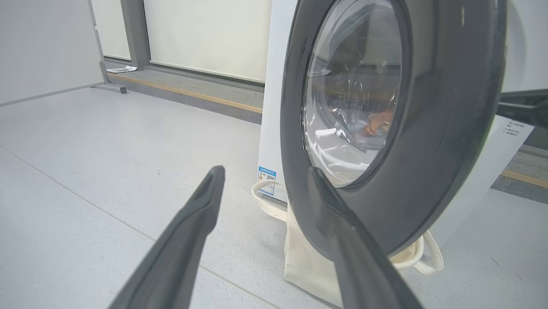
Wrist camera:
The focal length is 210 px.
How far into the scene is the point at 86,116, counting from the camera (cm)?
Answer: 125.2 cm
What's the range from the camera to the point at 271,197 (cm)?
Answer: 76.7 cm
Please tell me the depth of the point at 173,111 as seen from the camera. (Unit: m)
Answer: 1.439 m
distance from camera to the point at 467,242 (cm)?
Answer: 68.9 cm
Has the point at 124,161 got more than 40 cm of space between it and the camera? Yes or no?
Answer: Yes
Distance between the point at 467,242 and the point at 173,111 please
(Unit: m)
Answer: 1.658 m
